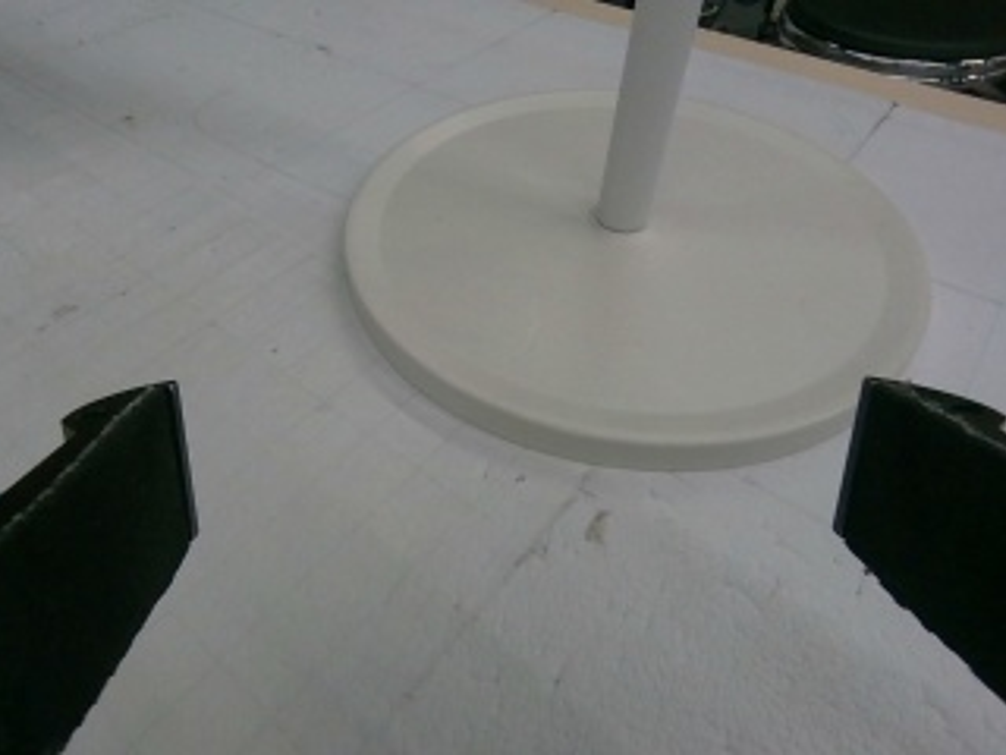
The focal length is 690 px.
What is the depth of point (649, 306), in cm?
22.3
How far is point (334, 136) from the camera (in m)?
0.326
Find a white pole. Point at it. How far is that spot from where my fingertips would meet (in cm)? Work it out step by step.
Where the fingertips would meet: pixel (493, 416), depth ~ 11.2 cm
White pole: pixel (617, 202), depth ~ 24.4 cm
Forward = object depth - fingertip depth = 24.4 - 11.2 = 13.2 cm
Right of the fingertips ~ 5.5 cm
Down from the fingertips ~ -6.9 cm
Distance = sqrt(forward**2 + right**2 + down**2) = sqrt(13.2**2 + 5.5**2 + (-6.9)**2) = 15.9 cm
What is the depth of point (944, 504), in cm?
7.8
